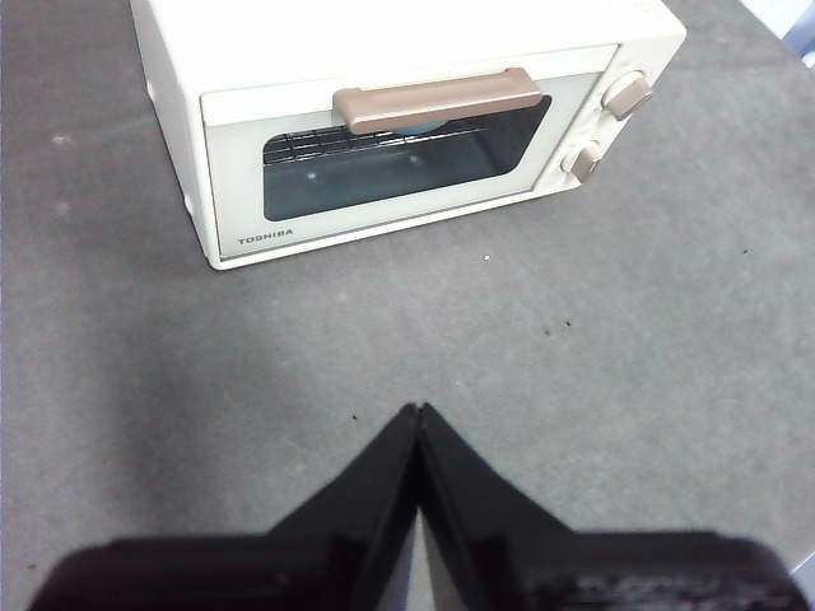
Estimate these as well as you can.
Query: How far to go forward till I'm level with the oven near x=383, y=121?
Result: About 0.245 metres, forward only.
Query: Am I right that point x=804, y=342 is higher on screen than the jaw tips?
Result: Yes.
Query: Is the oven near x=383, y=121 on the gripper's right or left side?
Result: Hmm, left.
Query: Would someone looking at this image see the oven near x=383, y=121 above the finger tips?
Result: Yes.
